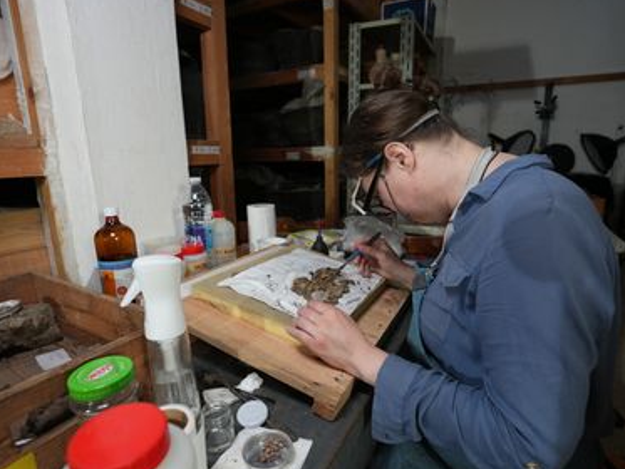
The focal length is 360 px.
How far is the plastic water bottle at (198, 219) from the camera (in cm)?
115.5
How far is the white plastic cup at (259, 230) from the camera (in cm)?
128.6
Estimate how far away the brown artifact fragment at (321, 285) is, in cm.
86.1
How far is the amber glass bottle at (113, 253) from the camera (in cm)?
88.2
